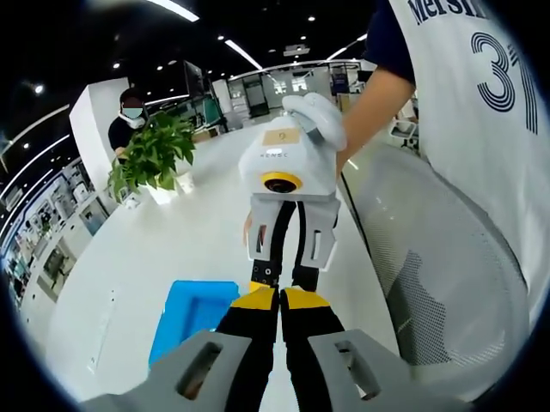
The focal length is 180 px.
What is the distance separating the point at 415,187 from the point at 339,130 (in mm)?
214

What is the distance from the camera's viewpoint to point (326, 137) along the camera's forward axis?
0.116 m

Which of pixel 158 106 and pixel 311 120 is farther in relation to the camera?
pixel 158 106

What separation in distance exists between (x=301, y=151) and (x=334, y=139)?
2.9cm

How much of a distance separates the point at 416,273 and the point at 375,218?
0.456ft

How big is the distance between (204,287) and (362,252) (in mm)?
268

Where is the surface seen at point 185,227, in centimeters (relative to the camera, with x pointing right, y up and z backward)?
(-26.4, -5.5, -46.5)

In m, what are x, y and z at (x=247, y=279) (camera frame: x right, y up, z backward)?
(-0.053, -0.124, -0.294)

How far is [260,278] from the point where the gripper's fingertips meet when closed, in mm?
48

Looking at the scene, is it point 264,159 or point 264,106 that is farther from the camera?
point 264,106

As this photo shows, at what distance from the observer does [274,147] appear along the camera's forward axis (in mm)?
111

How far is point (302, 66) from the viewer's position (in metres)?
4.444

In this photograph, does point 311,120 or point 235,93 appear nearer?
point 311,120

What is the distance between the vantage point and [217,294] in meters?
0.253

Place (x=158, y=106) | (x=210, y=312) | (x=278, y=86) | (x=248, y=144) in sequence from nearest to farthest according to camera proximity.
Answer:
(x=210, y=312) → (x=248, y=144) → (x=158, y=106) → (x=278, y=86)

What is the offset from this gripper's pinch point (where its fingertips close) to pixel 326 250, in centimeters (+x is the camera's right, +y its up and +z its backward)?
(3.8, 2.2, -3.4)

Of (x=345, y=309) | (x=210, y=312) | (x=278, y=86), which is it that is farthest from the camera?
(x=278, y=86)

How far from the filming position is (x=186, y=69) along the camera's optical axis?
1.045m

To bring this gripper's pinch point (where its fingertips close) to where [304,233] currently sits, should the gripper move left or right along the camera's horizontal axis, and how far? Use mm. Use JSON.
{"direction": "right", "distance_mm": 20}

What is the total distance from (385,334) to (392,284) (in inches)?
3.44

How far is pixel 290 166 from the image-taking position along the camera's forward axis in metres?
0.110

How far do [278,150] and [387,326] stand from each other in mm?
254

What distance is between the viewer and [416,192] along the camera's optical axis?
8.97 inches

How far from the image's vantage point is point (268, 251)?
16.4cm

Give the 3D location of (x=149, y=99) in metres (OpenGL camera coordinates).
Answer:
(-3.863, 3.223, -3.670)

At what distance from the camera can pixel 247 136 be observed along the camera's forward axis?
1.220 meters

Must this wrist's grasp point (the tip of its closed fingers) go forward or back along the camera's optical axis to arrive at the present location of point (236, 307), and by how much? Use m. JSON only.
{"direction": "back", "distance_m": 0.037}
